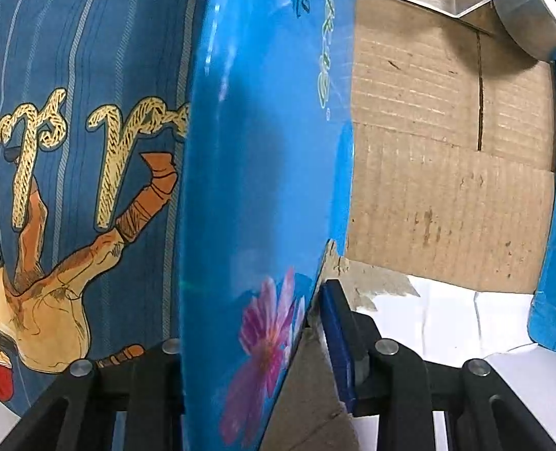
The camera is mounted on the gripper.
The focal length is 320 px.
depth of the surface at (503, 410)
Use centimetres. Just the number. 5.1
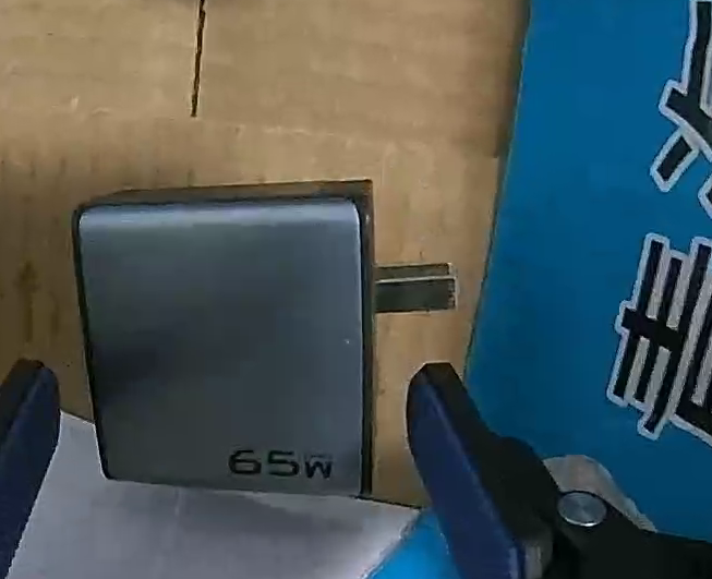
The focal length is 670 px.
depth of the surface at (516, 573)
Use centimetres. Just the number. 7.0
